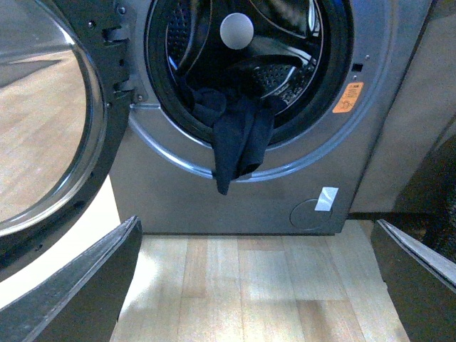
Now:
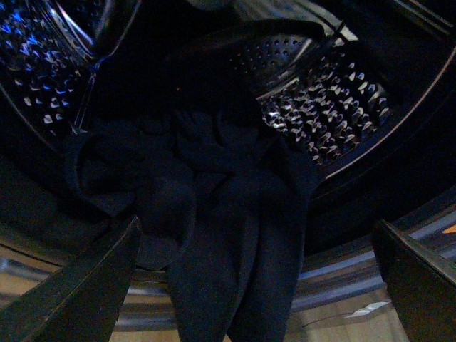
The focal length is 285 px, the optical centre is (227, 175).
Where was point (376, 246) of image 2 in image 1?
on the gripper
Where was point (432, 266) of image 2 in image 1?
on the gripper
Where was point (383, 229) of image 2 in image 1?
on the gripper
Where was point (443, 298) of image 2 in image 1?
on the gripper
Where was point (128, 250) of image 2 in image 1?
on the gripper
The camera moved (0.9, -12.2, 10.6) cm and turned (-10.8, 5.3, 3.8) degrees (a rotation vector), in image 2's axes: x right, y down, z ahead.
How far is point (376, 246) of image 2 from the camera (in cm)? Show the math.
Match in image 1: it moves with the camera, so can't triangulate
Estimated depth ≈ 9.6 cm
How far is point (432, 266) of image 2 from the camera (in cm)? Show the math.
Match in image 1: it moves with the camera, so can't triangulate
Estimated depth ≈ 7.3 cm
